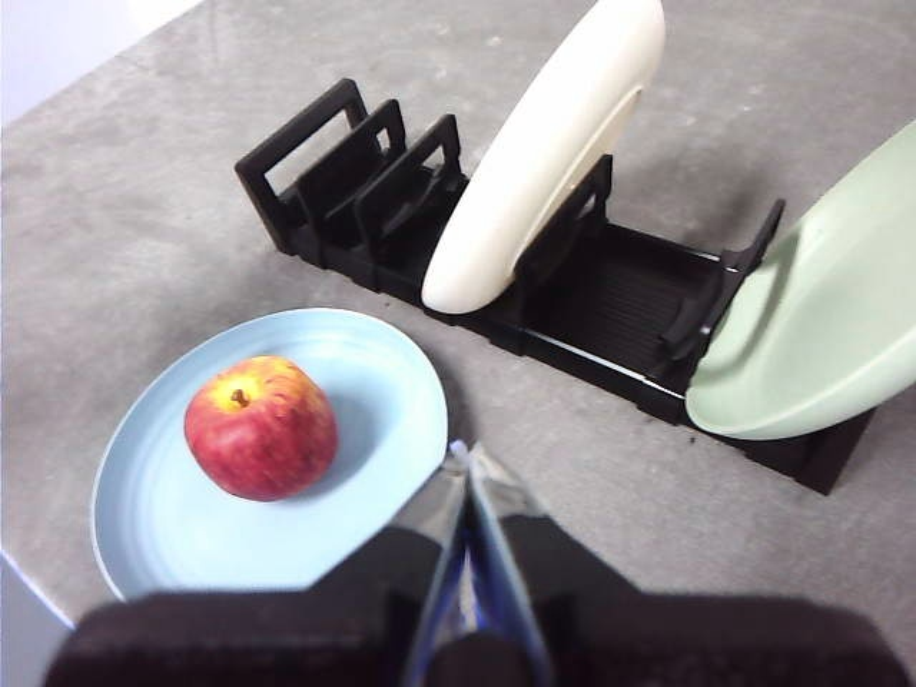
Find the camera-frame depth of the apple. 12.2 inches
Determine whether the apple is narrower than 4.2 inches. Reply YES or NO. YES
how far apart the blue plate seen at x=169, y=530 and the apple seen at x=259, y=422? 3.9 inches
